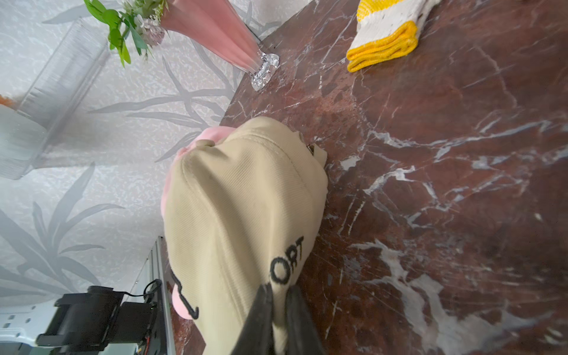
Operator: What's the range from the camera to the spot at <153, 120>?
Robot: 63 cm or so.
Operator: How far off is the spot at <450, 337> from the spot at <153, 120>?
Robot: approx 75 cm
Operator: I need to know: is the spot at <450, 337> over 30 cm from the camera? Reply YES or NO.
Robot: NO.
